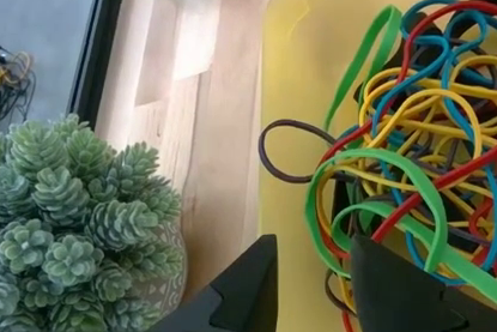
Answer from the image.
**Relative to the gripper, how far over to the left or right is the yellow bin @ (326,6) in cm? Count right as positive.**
+1.2

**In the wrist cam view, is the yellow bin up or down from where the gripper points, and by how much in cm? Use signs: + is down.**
-7.3

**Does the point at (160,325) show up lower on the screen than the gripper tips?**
yes

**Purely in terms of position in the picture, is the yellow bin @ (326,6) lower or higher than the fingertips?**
higher

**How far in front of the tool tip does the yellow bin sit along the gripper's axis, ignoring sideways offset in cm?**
11.3

